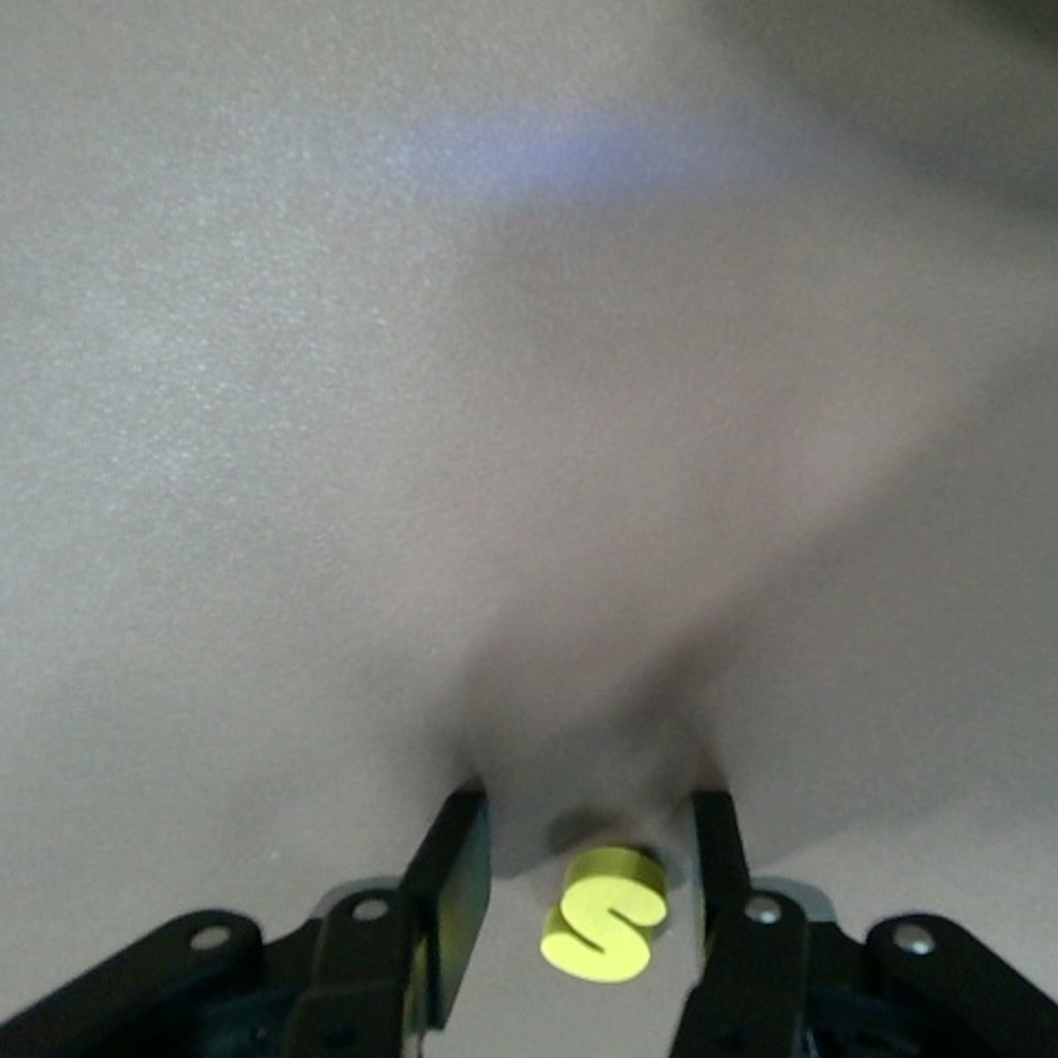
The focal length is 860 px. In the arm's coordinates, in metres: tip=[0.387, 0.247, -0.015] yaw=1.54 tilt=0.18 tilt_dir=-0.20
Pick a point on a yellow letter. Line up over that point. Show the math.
Yellow letter: pixel (613, 898)
Spot straight below the gripper: (594, 842)
Gap right in the picture ≈ 0.004 m
Gap up in the picture ≈ -0.004 m
Picture right, in the arm's axes = (cos(yaw), sin(yaw)) = (cos(1.54), sin(1.54)) = (0.031, 1.000)
Picture up, in the arm's axes = (-sin(yaw), cos(yaw)) = (-1.000, 0.031)
Move = gap right × picture right + gap up × picture up = 0.004 × (0.031, 1.000) + (-0.004) × (-1.000, 0.031) = (0.004, 0.004) m
Target = tip + move = (0.387, 0.247) + (0.004, 0.004) = (0.391, 0.251) m
Length of the move = √(0.004² + 0.004²) = 0.006 m
Lined up already (within 0.02 m)? 0.006 < 0.02, so yes
